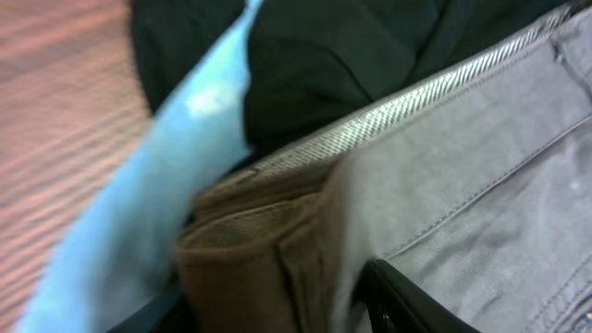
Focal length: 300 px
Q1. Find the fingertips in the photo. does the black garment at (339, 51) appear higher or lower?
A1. higher

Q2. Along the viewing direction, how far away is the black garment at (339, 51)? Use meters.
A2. 0.112

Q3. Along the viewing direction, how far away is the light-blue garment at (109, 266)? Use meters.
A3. 0.096

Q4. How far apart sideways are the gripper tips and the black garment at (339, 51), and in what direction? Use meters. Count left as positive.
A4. -0.017

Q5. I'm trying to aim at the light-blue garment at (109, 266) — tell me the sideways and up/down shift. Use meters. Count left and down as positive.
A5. (0.059, -0.001)

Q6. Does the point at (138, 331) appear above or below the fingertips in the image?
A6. below

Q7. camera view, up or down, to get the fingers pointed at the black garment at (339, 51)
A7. up

